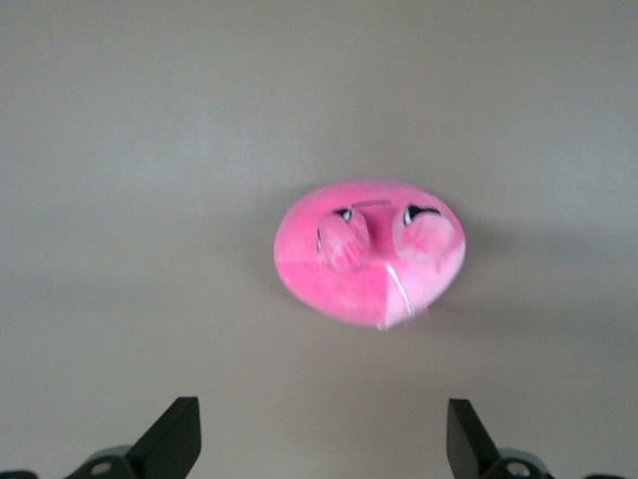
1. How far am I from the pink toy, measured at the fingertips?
It's 203 mm.
